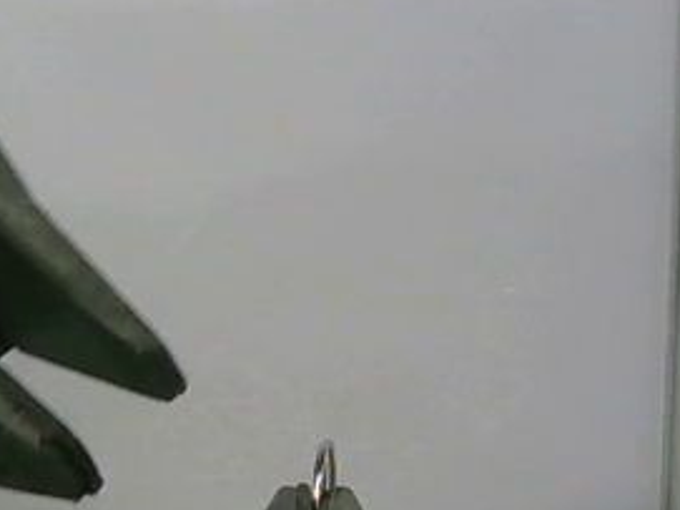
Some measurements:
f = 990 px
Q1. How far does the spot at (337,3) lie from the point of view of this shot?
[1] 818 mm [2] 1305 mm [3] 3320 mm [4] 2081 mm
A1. [1] 818 mm

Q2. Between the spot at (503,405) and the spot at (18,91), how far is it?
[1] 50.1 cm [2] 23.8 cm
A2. [1] 50.1 cm

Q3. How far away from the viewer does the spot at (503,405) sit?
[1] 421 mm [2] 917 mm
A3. [2] 917 mm

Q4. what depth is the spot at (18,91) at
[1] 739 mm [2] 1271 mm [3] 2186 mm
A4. [1] 739 mm

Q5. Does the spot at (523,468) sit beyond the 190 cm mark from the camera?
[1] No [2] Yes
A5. [1] No

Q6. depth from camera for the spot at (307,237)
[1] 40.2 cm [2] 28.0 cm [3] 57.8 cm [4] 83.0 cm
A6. [4] 83.0 cm

